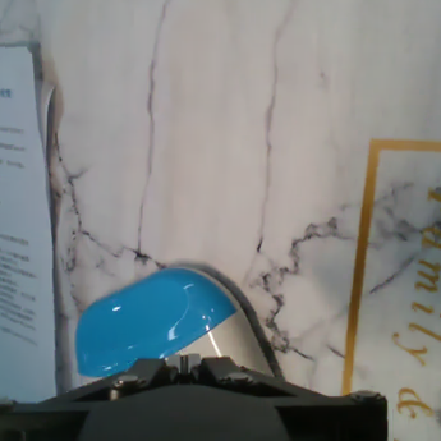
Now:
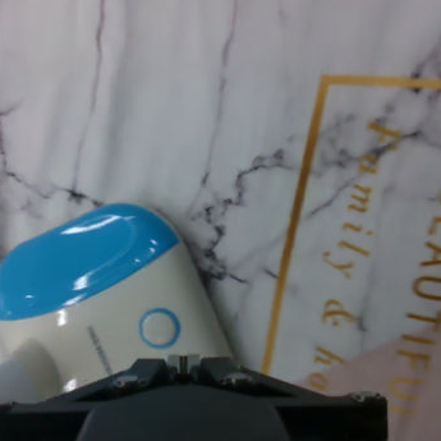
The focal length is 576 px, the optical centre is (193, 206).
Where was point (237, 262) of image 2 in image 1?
[299, 336]
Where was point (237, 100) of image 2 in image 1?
[285, 166]
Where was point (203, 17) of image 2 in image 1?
[246, 80]
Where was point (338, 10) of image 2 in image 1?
[386, 69]
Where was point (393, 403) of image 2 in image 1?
out of view
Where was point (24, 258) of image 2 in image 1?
[96, 318]
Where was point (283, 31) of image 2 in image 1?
[328, 93]
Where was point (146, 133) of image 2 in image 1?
[199, 198]
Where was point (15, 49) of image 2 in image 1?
[80, 117]
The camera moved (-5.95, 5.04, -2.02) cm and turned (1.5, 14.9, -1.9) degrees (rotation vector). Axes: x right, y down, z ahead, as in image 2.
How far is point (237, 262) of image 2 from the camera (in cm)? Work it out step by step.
Same point in image 1: (299, 336)
Lens distortion: small
Corrected for the turn = (299, 336) rotated by (-1.5, -14.9, 1.9) degrees = (144, 351)
Shift in x = 144 - 237 = -93 px
Pixels from centre = 144 - 193 = -49 px
Depth = (focal length * move right - pixels from centre * move ahead) / shift = (576 * (-5.95) - (-49) * (-2.02)) / (-93) = (-3427.2 - 98.98) / (-93) = -3526.18 / (-93) = 37.9 cm
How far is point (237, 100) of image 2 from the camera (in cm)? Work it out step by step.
Same point in image 1: (285, 166)
Lens distortion: small
Corrected for the turn = (285, 166) rotated by (-1.5, -14.9, 1.9) degrees = (135, 182)
Shift in x = 135 - 237 = -102 px
Pixels from centre = 135 - 193 = -58 px
Depth = (focal length * move right - pixels from centre * move ahead) / shift = (576 * (-5.95) - (-58) * (-2.02)) / (-102) = (-3427.2 - 117.16) / (-102) = -3544.36 / (-102) = 34.7 cm
